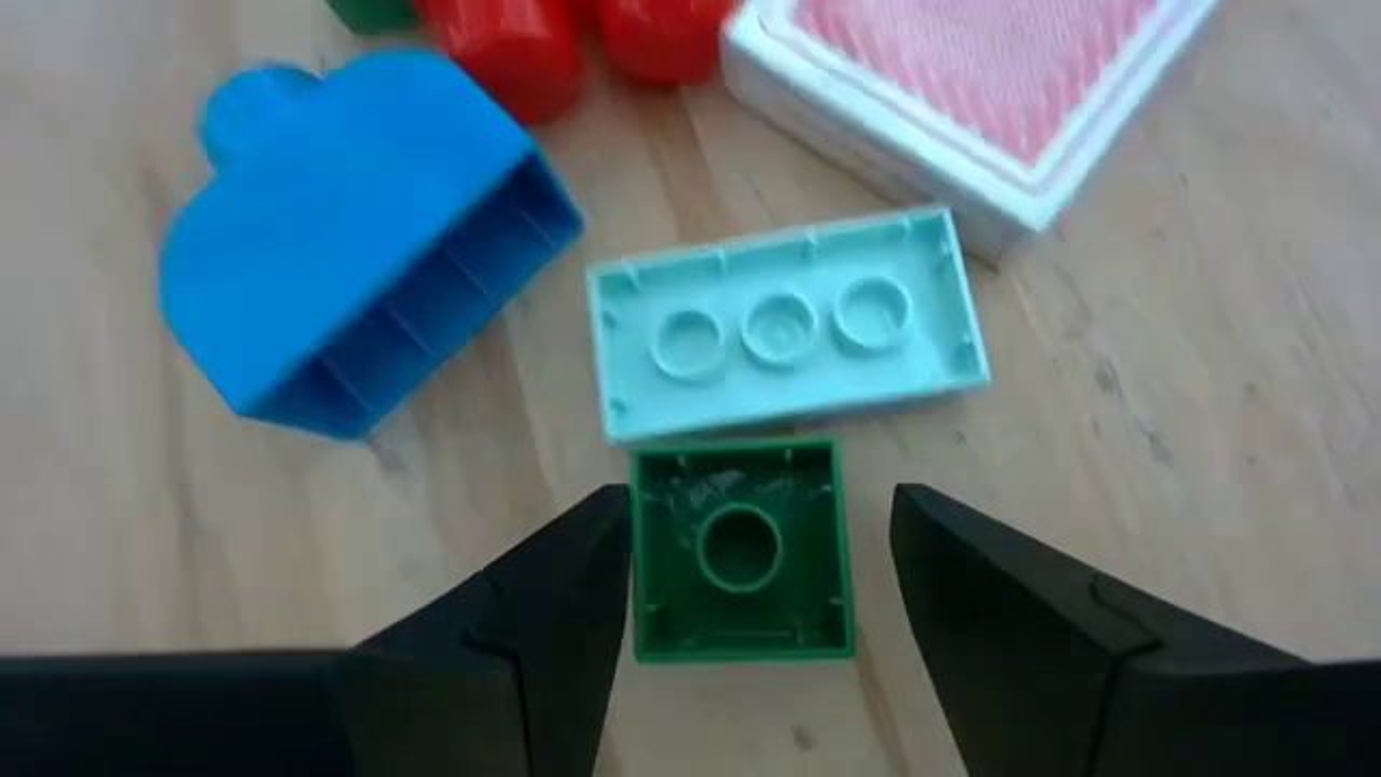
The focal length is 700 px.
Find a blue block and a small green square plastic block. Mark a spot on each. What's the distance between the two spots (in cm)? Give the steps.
Blue block: at (354, 238), depth ≈ 10.9 cm
Small green square plastic block: at (736, 573), depth ≈ 10.4 cm
Gap across the image ≈ 7.9 cm
Depth gap = 10.9 - 10.4 = 0.5 cm
Straight-line distance = sqrt(gap across the image^2 + depth gap^2) = sqrt(7.9^2 + 0.5^2) = 7.9 cm
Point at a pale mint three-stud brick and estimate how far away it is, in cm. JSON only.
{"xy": [788, 326], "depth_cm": 11.9}
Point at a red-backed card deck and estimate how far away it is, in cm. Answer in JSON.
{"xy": [982, 78], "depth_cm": 11.7}
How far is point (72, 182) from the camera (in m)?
0.156
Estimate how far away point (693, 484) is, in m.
0.108
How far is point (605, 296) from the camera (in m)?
0.123
